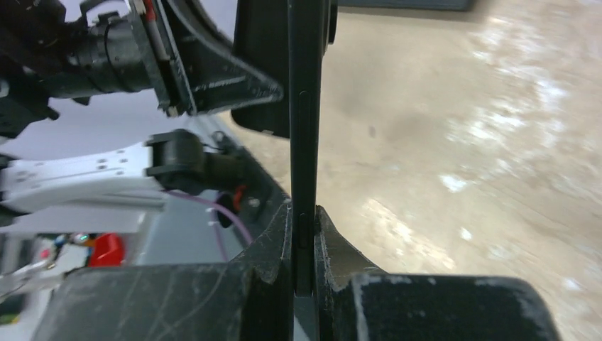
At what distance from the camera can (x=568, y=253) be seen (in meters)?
0.220

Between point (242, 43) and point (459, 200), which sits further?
point (459, 200)

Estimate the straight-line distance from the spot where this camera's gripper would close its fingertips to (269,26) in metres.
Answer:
0.180

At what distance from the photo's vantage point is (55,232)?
879mm

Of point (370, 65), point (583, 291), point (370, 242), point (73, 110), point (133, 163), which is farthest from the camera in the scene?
point (73, 110)

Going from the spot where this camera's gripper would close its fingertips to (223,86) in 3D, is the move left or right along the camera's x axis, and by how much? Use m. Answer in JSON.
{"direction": "left", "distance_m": 0.071}

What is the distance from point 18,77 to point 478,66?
0.395 m

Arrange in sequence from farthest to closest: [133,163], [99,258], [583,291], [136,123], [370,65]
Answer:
[99,258] → [136,123] → [133,163] → [370,65] → [583,291]

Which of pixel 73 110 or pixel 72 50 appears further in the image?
pixel 73 110

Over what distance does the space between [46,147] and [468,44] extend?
29.50 inches

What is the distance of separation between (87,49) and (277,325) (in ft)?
0.919

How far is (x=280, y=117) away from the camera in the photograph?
29.1 centimetres

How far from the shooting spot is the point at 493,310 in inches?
1.22

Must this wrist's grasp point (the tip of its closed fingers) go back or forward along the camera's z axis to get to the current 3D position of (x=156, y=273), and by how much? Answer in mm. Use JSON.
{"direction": "back", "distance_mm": 114}

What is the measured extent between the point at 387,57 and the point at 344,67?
64 mm

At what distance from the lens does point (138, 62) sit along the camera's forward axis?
0.245 meters

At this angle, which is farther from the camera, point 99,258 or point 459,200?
point 99,258

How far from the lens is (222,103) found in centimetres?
27.7

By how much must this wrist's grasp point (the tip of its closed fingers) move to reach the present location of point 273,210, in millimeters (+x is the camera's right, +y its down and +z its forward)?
(-48, 28, 317)

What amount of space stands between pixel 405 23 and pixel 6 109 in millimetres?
390

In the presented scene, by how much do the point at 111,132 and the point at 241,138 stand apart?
324 millimetres

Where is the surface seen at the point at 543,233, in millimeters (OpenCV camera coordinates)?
(180, 45, 232)

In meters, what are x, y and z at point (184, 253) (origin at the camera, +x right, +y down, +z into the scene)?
(-0.268, 0.172, 0.672)

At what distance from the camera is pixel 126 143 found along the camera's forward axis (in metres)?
0.700

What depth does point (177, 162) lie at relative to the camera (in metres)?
0.432

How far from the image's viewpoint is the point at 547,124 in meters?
0.238

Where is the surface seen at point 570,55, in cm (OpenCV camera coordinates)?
(20.2, -9.1, 23.3)
